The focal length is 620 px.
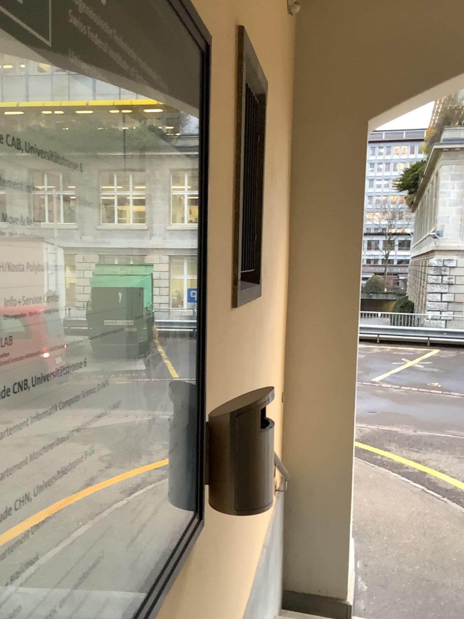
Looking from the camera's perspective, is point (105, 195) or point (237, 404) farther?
point (237, 404)

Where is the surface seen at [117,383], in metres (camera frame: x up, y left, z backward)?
(-0.11, 0.18, -0.95)

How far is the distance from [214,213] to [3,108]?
1.21 m

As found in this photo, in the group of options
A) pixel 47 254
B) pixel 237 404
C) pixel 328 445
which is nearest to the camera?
pixel 47 254

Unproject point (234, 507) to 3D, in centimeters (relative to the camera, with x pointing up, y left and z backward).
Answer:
(-52, -1, -164)

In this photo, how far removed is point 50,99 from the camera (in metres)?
0.72

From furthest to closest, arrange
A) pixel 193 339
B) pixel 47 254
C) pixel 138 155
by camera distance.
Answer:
pixel 193 339 > pixel 138 155 > pixel 47 254

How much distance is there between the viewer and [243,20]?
90.2 inches

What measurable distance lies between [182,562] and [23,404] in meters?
0.95

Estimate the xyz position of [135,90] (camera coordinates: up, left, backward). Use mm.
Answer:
(355, 157, -1006)

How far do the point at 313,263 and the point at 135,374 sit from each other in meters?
3.11

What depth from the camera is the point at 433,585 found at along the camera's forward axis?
4.73 metres

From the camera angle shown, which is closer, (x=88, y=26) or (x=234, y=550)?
(x=88, y=26)

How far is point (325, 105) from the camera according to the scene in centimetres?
395

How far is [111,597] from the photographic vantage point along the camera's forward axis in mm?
934

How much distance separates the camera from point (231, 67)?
6.17ft

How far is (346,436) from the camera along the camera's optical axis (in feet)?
13.4

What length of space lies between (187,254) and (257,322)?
1480 mm

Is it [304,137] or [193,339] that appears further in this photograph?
[304,137]

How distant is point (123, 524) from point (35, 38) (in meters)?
0.72

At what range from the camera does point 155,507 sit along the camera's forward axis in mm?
1177

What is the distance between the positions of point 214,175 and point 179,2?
2.22 ft

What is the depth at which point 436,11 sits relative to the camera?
12.2 feet
